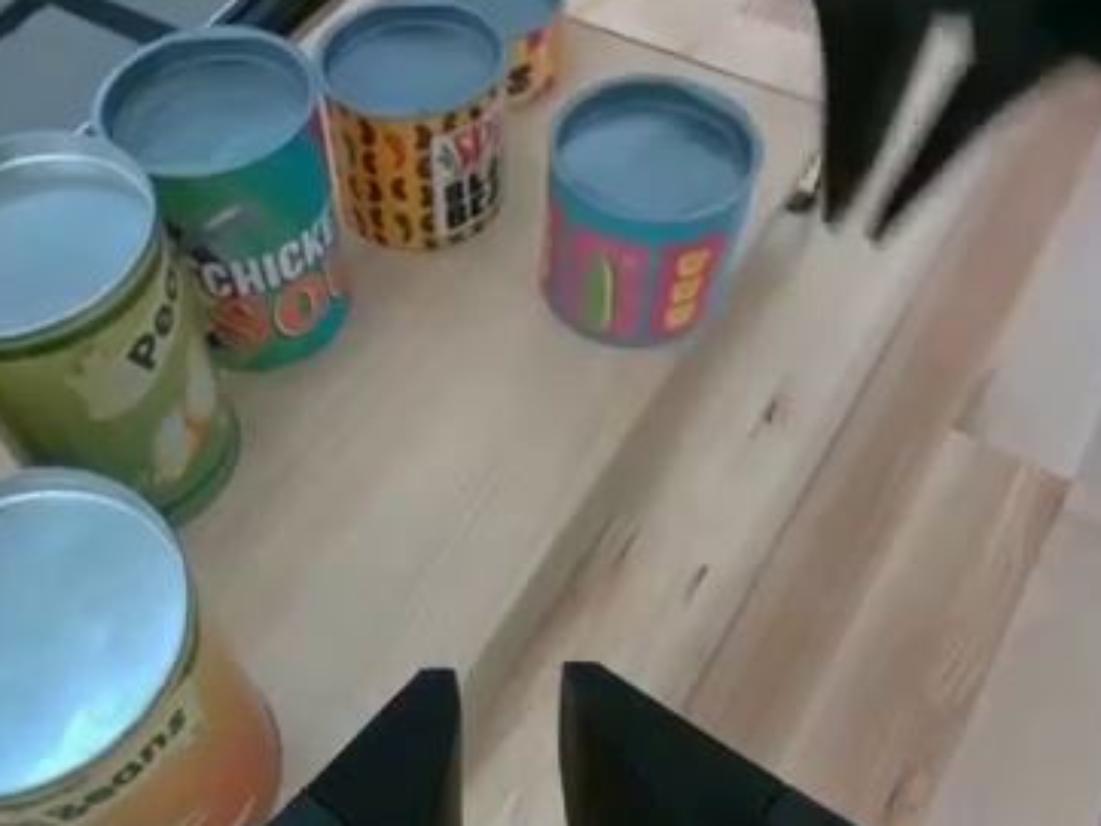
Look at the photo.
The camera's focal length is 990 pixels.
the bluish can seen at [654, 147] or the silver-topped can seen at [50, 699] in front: silver-topped can
